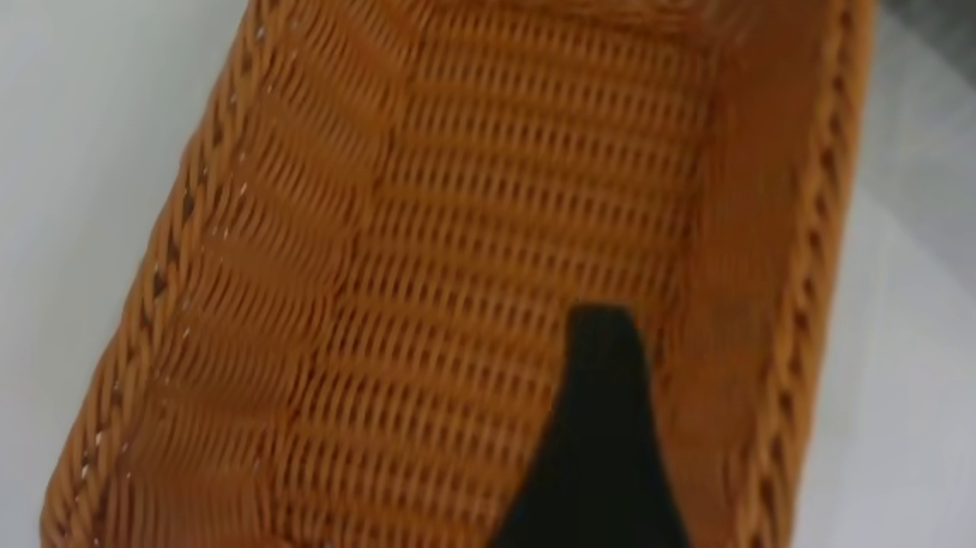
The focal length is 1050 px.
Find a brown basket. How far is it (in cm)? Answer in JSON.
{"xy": [504, 208], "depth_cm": 39.2}
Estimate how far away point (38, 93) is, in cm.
43.5
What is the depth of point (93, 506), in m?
0.290
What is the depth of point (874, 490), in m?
0.353
